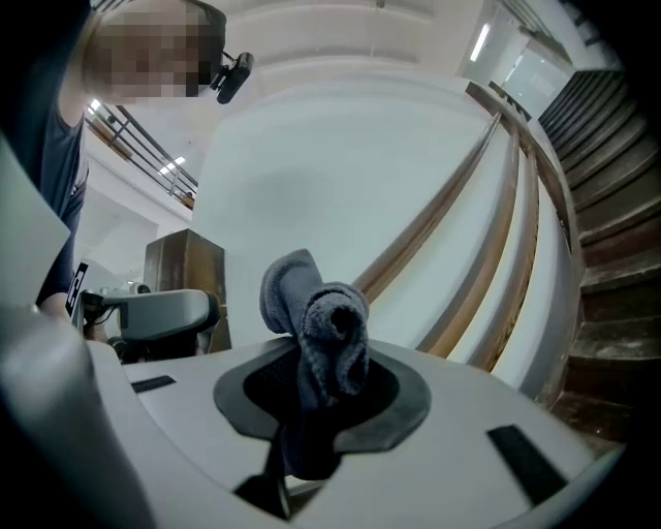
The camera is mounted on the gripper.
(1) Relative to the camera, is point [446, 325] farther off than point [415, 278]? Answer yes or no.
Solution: no
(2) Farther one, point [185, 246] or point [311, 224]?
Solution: point [311, 224]
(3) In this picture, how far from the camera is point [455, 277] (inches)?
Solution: 14.1 in
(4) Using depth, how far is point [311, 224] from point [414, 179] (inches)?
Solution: 13.9 in
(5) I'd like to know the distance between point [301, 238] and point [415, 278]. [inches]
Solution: 12.0 in
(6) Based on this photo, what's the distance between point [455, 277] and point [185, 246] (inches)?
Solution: 25.9 in
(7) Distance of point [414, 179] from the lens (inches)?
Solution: 16.5 in
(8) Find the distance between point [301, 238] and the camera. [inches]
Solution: 15.0 in
